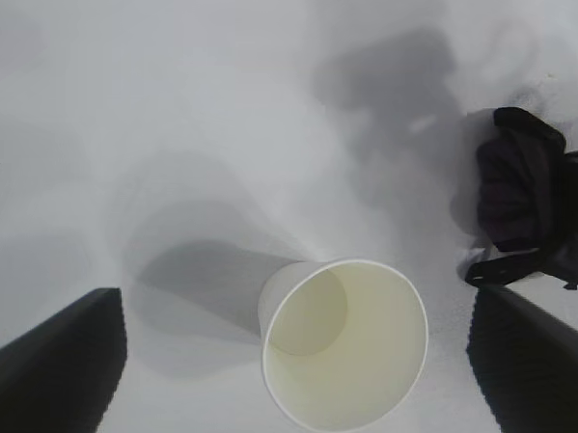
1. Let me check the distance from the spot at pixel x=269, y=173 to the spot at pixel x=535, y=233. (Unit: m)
Somewhere around 0.164 m.
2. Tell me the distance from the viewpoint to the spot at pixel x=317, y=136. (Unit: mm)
The camera is 285 mm from the spot at pixel x=317, y=136.
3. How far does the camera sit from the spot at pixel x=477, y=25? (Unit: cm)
It's about 30.1 cm away.
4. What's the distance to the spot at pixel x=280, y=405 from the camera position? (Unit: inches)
Roughly 7.7 in.
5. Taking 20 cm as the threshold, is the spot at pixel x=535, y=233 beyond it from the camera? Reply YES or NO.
YES.
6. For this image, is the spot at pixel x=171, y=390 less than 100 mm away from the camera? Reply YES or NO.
NO.
